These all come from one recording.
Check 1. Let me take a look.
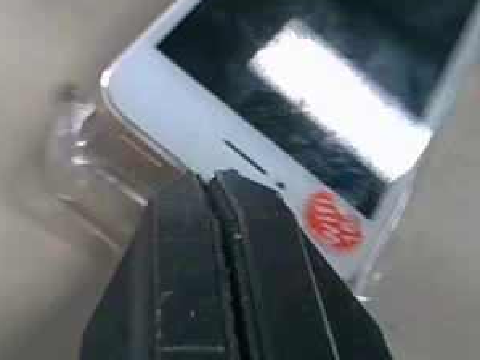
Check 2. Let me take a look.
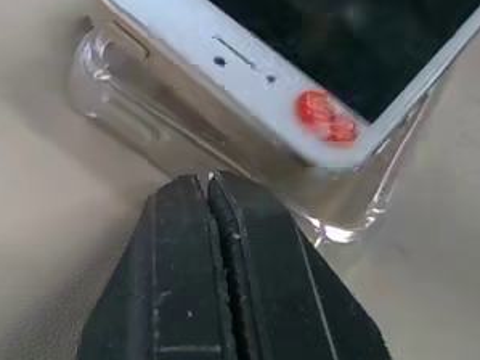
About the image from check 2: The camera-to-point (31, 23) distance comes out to 0.116 m.
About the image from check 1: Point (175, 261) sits 0.069 m from the camera.
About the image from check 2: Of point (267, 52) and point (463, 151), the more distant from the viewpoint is point (463, 151).
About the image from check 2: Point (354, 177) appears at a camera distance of 0.117 m.
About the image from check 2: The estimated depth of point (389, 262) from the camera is 0.116 m.
